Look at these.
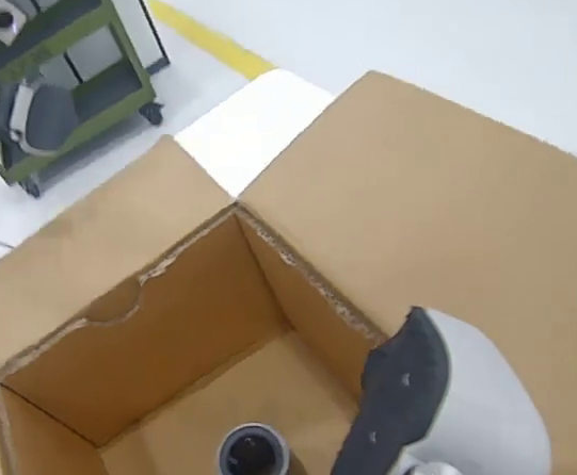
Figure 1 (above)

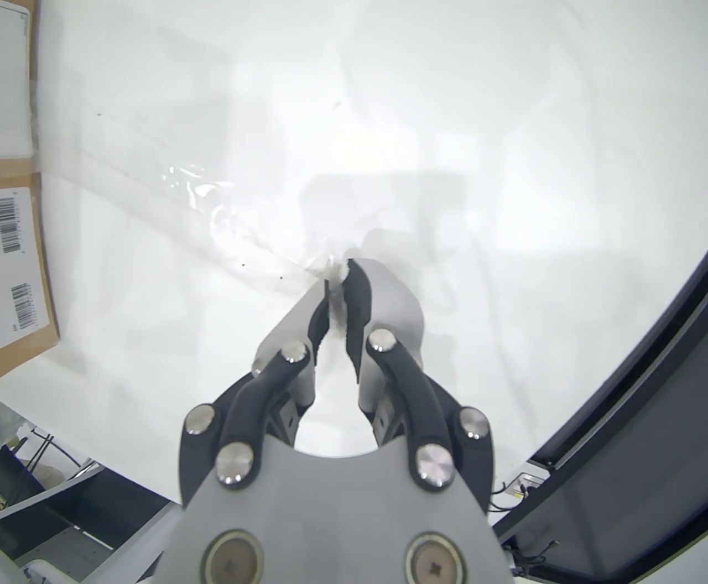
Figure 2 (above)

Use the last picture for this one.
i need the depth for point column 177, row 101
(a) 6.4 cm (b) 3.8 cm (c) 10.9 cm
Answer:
(c)
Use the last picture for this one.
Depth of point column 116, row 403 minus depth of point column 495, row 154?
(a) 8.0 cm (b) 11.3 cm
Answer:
(b)
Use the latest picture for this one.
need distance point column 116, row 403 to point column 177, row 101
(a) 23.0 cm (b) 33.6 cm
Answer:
(a)
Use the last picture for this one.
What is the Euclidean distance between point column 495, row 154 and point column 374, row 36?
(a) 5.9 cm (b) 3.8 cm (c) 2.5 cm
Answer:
(a)
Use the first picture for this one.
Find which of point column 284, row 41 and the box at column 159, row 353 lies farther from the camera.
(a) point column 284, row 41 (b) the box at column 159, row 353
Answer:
(a)
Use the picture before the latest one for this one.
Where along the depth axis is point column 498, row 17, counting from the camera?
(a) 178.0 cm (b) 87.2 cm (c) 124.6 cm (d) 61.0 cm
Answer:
(a)
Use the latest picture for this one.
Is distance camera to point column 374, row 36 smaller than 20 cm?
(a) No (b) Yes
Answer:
(b)
